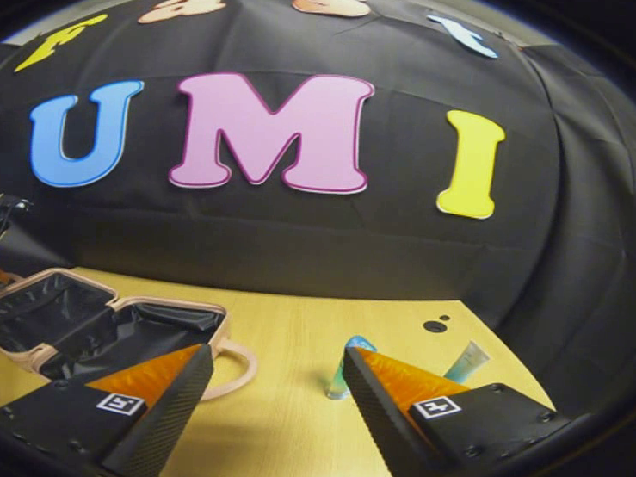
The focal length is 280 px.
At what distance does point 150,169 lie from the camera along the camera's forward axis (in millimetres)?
448

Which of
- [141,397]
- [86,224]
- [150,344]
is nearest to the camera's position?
[141,397]

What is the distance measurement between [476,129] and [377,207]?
32.6 cm

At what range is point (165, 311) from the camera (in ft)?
1.353

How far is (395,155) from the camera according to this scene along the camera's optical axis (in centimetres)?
49.7

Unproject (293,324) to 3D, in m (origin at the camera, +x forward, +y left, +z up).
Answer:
(0.514, 0.044, -0.192)

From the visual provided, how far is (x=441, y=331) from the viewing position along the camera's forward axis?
1.724ft

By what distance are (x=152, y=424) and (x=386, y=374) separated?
0.099 metres

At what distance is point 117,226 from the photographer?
488 mm

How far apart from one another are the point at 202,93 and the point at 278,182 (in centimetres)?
25.1

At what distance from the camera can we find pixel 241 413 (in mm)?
272

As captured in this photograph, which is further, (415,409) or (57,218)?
(57,218)

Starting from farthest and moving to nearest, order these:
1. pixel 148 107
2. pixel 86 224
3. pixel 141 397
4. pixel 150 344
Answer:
pixel 86 224 > pixel 148 107 > pixel 150 344 > pixel 141 397

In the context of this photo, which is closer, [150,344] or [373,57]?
[150,344]

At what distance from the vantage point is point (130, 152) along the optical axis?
42.9 cm

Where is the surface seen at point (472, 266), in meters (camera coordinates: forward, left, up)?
(0.597, -0.388, -0.072)

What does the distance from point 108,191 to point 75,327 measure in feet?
1.127

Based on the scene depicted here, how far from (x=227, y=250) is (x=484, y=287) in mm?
655

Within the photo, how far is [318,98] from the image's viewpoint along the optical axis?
0.450 metres

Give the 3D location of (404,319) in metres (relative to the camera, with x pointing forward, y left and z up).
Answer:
(0.569, -0.201, -0.202)

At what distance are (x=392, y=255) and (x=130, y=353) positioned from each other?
54.1 cm

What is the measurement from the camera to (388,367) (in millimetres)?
115
